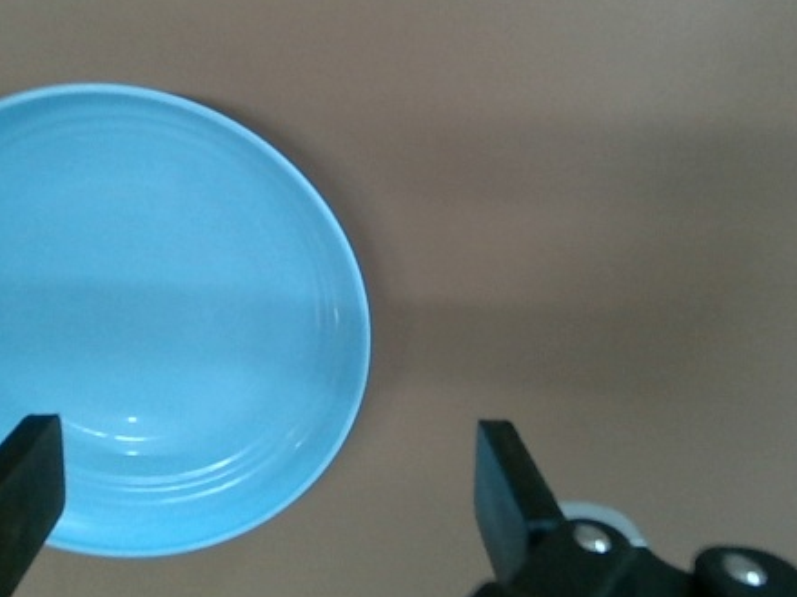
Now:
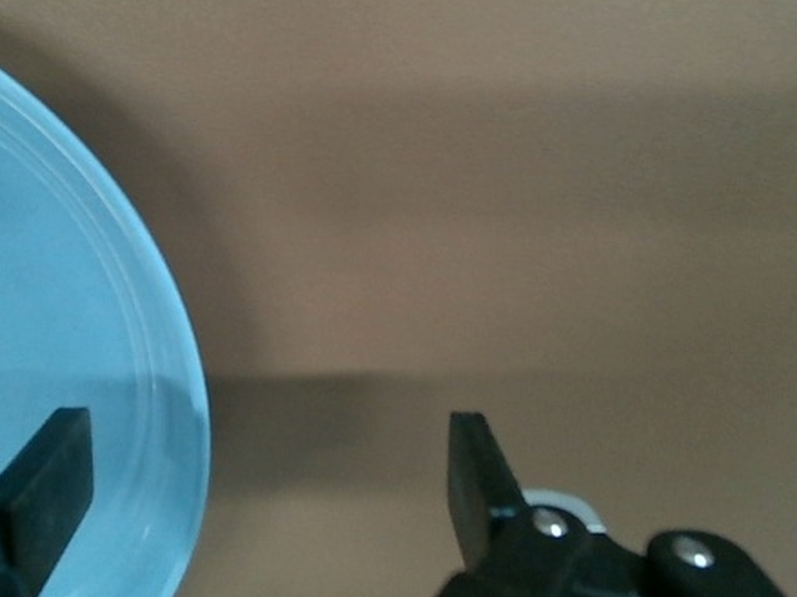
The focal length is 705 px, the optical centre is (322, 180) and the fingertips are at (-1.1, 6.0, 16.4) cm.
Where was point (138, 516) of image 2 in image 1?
[320, 389]
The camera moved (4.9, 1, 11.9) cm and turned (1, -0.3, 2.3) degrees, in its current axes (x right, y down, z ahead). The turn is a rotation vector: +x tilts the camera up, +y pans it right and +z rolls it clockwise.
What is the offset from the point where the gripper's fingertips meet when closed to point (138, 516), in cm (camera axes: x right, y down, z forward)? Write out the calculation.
Match in image 1: (320, 389)
Lens distortion: small
Corrected for the turn = (320, 389) rotated by (-1, 0.3, -2.3) degrees = (332, 402)
Parallax in x = 332 - 138 = 194 px
Pixels from centre = 332 - 322 = 10 px
Depth = (focal length * move right - pixels from centre * move ahead) / parallax = (705 * 4.9 - 10 * 11.9) / 194 = (3454.5 - 119) / 194 = 3335.5 / 194 = 17.2 cm
Right of the camera = (x - centre x) * depth / focal length = (138 - 322) * 17.2 / 705 = -4.5 cm
Down from the camera = (y - centre y) * depth / focal length = (516 - 180) * 17.2 / 705 = 8.2 cm
Offset = (right, down, depth) - fingertips = (-4.5, 8.2, 17.2) - (-1.1, 6.0, 16.4) = (-3.4, 2.2, 0.8) cm
Would closing now pinch that exact spot? no
